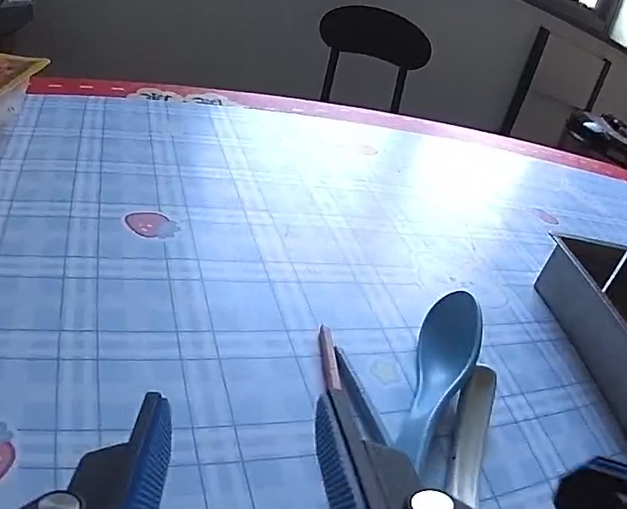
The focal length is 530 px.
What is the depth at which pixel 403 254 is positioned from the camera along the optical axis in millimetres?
324

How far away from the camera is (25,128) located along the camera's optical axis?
1.071ft

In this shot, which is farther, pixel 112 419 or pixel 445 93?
pixel 445 93

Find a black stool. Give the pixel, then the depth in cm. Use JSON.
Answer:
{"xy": [372, 48], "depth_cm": 106.0}

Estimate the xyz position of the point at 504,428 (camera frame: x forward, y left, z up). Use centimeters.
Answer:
(22.9, -9.3, -8.1)

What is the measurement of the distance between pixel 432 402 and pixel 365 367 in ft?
0.120

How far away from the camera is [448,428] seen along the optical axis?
21.6cm

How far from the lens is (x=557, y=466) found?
21.7cm

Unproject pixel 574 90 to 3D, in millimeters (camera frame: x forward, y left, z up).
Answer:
(1540, -883, 546)

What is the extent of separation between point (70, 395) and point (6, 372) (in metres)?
0.028

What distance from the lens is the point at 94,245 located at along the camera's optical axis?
248mm

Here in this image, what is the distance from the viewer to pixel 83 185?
289 millimetres

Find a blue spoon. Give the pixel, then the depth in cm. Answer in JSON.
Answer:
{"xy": [445, 346], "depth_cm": 24.3}

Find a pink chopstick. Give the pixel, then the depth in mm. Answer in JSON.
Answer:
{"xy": [333, 359], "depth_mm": 230}

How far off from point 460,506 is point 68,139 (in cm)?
34.0

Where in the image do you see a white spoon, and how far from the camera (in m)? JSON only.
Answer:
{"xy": [474, 414], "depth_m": 0.218}

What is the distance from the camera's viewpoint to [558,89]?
1.516m

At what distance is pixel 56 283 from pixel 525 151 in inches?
21.78

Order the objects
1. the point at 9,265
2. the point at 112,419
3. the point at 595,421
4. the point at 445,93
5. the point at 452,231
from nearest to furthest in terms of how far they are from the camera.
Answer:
the point at 112,419
the point at 9,265
the point at 595,421
the point at 452,231
the point at 445,93

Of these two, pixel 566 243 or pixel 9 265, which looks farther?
pixel 566 243

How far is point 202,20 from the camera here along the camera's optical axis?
3.483 feet
